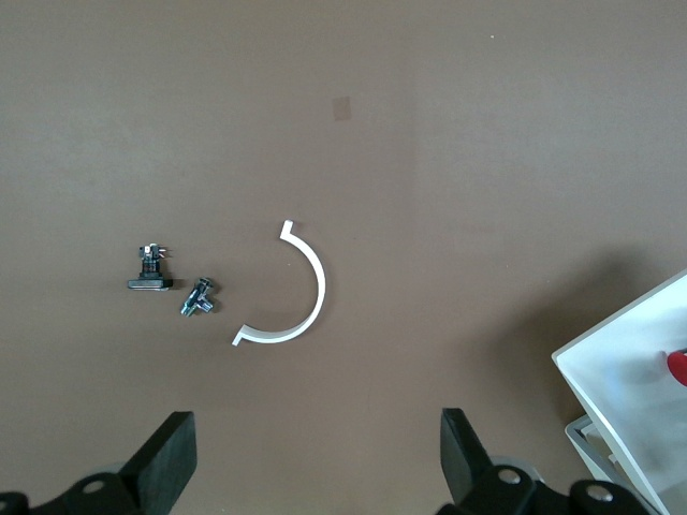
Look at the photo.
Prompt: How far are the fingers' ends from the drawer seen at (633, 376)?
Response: I estimate 433mm.

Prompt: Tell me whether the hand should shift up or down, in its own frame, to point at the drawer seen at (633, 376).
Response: Move the gripper down.

